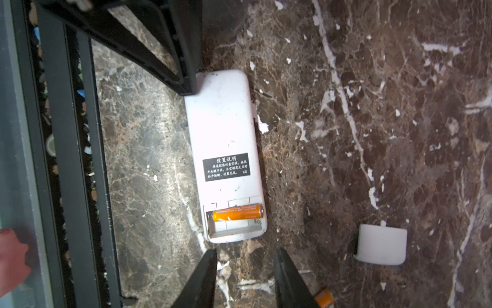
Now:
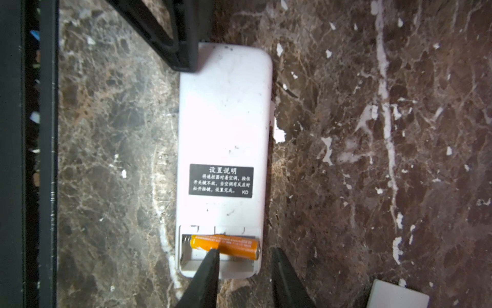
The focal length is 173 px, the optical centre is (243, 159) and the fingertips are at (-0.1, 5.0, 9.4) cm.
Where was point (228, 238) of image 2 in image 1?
[238, 207]
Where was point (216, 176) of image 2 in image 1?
[222, 165]
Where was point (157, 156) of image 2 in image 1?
[177, 160]
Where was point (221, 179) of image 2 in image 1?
[226, 165]
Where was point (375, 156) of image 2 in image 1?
[340, 128]
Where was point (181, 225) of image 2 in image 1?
[204, 205]
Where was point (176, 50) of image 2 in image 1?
[182, 82]
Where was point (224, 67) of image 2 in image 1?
[214, 87]
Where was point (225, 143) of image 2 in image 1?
[224, 139]
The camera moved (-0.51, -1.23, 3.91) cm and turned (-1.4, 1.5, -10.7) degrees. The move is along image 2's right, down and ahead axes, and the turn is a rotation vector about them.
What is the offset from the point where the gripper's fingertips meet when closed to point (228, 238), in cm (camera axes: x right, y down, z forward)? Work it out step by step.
Same point in image 1: (238, 207)
Lens distortion: small
Without the rotation = (238, 207) rotated by (1.4, -1.5, 10.7) degrees = (225, 200)
Parallax in y = 200 − 238 = -38 px
Pixels from centre = 200 − 159 = 41 px
Depth = (focal length × move down − pixels from centre × move ahead) ÷ parallax = (173 × (-1.23) − 41 × 3.91) ÷ (-38) = (-212.79 − 160.31) ÷ (-38) = -373.1 ÷ (-38) = 9.8 cm
Right of the camera ≈ -0.9 cm
Down from the camera ≈ 4.1 cm
From the fingertips = (right, down, depth) − fingertips = (-0.9, 4.1, 9.8) − (-0.1, 5.0, 9.4) = (-0.8, -0.9, 0.4) cm
If I closed now, would that point be between the fingertips? maybe
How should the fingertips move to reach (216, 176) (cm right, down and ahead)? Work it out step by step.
Same point in image 1: (222, 165)
Lens distortion: small
Without the rotation = (222, 165) rotated by (1.4, -1.5, 10.7) degrees = (217, 156)
Parallax in y = 156 − 176 = -20 px
Pixels from centre = 156 − 159 = -3 px
Depth = (focal length × move down − pixels from centre × move ahead) ÷ parallax = (173 × (-1.23) − (-3) × 3.91) ÷ (-20) = (-212.79 − (-11.73)) ÷ (-20) = -201.06 ÷ (-20) = 10.1 cm
Right of the camera = (x − centre x) × depth ÷ focal length = (216 − 243) × 10.1 ÷ 173 = -1.6 cm
Down from the camera = (y − centre y) × depth ÷ focal length = (176 − 159) × 10.1 ÷ 173 = 1.0 cm
From the fingertips = (right, down, depth) − fingertips = (-1.6, 1.0, 10.1) − (-0.1, 5.0, 9.4) = (-1.5, -4.0, 0.7) cm
If I closed now, would that point be between the fingertips? no
